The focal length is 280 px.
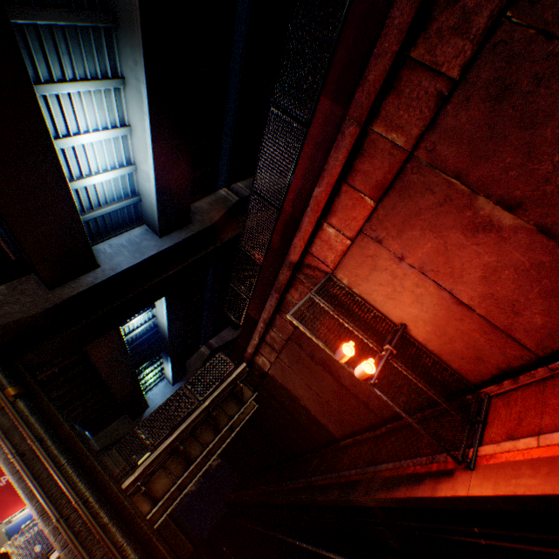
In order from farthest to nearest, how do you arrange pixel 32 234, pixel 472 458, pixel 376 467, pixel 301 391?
pixel 301 391, pixel 32 234, pixel 376 467, pixel 472 458

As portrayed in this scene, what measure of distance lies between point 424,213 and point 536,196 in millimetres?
1712

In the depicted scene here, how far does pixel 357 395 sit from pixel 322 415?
341 cm

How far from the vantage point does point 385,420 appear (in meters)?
10.3

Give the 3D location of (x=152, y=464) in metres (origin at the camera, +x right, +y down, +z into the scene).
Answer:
(-5.34, 7.76, 11.74)

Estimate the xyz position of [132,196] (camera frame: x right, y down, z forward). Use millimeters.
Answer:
(-7392, -4190, 14039)

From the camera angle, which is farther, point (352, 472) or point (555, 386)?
point (352, 472)

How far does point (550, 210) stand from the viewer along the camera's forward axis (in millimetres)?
4551

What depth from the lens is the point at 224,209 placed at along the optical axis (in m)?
18.1

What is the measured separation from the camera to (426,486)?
6.40 metres

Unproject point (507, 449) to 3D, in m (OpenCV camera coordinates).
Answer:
(4.29, 3.19, 5.25)

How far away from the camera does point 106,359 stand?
62.7ft

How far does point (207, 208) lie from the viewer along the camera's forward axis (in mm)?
17766

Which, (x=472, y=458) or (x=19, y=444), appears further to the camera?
(x=19, y=444)

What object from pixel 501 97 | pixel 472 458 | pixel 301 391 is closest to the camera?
pixel 501 97

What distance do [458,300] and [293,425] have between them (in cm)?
1300

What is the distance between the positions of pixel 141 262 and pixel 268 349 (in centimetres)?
779

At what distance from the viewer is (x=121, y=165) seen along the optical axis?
41.7 ft

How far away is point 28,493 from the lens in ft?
28.6

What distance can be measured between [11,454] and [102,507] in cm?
333

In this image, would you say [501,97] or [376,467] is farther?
[376,467]

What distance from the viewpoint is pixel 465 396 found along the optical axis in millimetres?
6902

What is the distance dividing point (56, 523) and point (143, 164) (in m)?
13.2
